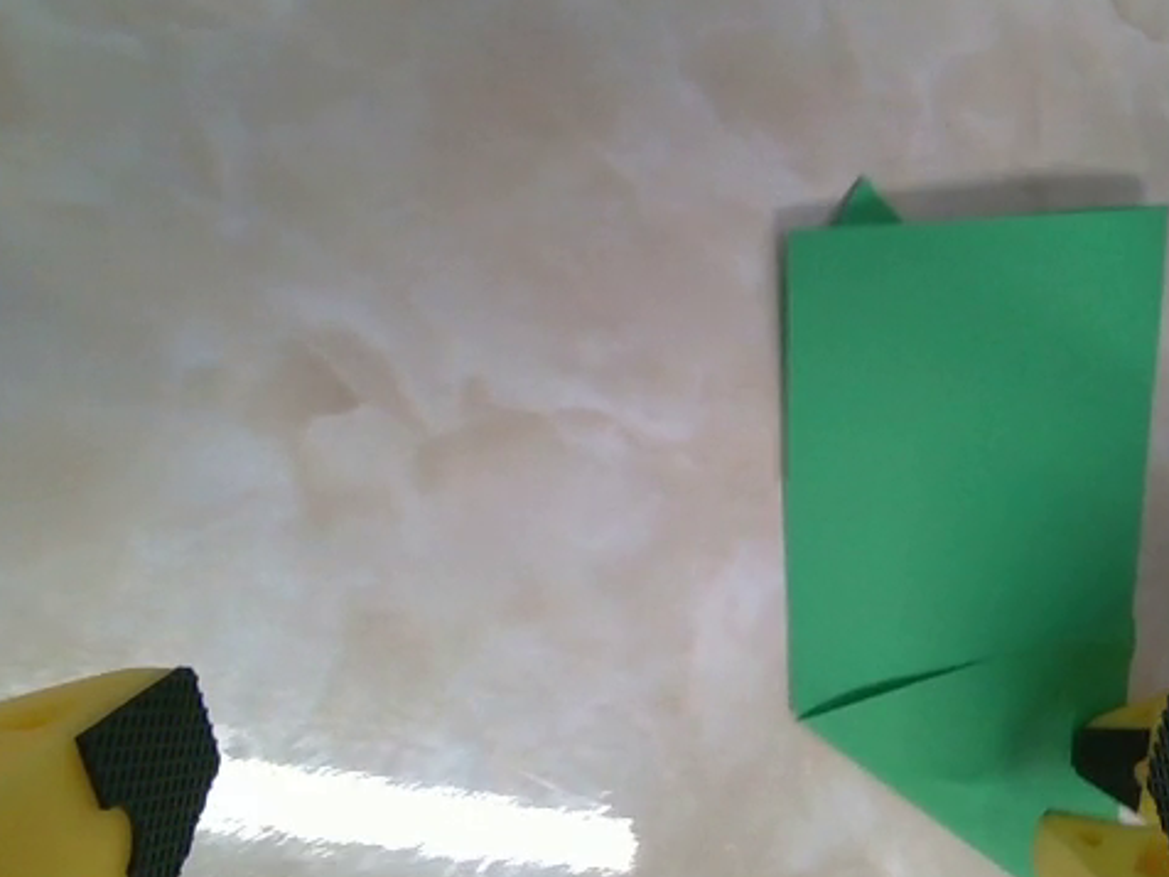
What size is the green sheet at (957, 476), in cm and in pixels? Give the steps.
Physical span ≈ 12.9 cm
Edge pixels: (930, 810), (978, 223)
Span in pixels = √((978 − 930)² + (810 − 223)²) = 589 px
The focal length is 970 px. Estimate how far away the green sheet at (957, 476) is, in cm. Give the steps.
Distance from the camera = focal length × physical span / span in pixels = 970 × 12.9 / 589 = 21.2 cm
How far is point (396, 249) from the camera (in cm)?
14.6
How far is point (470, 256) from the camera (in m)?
0.151
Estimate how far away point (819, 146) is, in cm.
17.7
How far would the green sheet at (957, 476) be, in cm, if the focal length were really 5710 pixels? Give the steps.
Distance from the camera = focal length × physical span / span in pixels = 5710 × 12.9 / 589 = 125.1 cm
